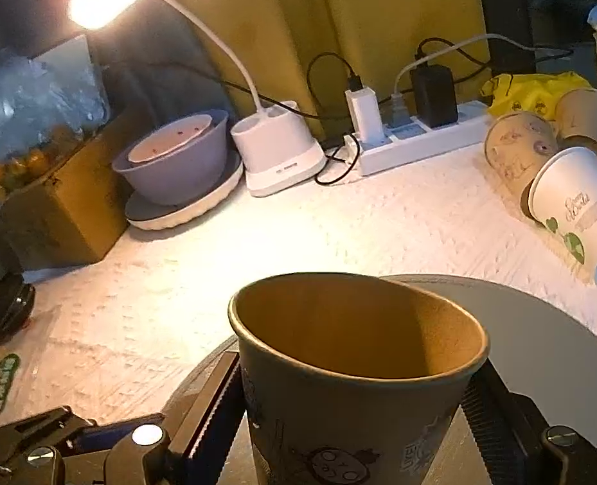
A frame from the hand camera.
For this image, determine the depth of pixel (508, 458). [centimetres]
6.8 centimetres
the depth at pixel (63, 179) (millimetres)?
422 millimetres
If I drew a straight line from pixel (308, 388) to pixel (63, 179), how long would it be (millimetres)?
464 millimetres
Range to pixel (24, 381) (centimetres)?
33.5 centimetres
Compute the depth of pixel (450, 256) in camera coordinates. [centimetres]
29.6 centimetres
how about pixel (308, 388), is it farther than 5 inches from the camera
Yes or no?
no
